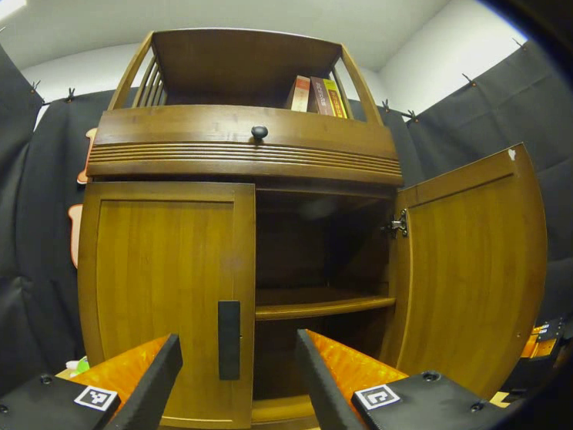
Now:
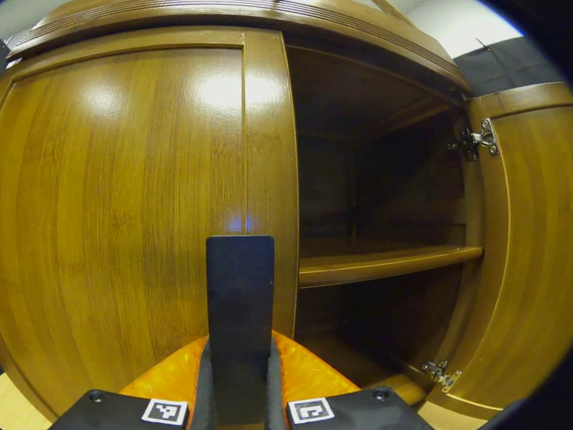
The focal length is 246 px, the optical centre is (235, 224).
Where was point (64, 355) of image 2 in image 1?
hidden
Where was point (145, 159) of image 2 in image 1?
[194, 266]
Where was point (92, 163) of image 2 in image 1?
[169, 266]
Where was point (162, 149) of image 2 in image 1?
[201, 262]
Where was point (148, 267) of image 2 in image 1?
[195, 310]
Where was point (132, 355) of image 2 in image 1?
[183, 349]
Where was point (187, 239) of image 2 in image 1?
[212, 299]
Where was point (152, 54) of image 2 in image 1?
[190, 206]
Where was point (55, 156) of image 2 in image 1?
[148, 260]
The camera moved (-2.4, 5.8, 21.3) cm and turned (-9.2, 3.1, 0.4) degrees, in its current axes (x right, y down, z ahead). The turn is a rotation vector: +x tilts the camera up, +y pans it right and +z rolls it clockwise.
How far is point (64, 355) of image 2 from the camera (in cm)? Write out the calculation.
Same point in image 1: hidden, so can't triangulate
Depth ≈ 12.9 cm
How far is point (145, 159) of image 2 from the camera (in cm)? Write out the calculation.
Same point in image 1: (194, 266)
Lens distortion: too large to triangulate
Depth ≈ 13.7 cm
